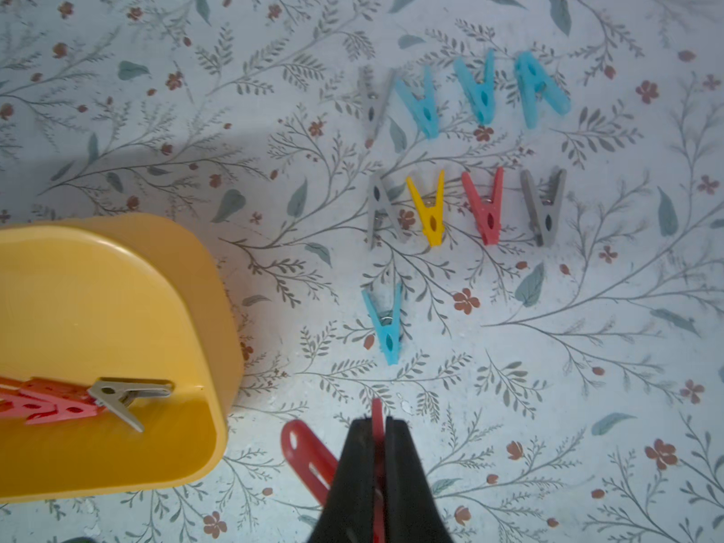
Q: distance from camera to the lone blue clothespin at (387, 333)?
A: 22.6 centimeters.
Q: What's the depth of the clothespins at (483, 206) in this frame?
A: 22.3 centimeters.
Q: Range to pixel (326, 27)?
A: 26.8 centimeters.
Q: Compare the depth of pixel (189, 255) and pixel (673, 313); which is closer to the camera?
A: Pixel (189, 255).
Q: Looking at this photo, what's the depth of pixel (317, 116)?
A: 26.2 centimeters.
Q: Measure the straight-line distance from the lone blue clothespin at (387, 333) to the clothespins at (483, 206).
A: 11.4 centimeters.
Q: How far does the camera sit from pixel (488, 231)?
A: 22.1 centimeters.
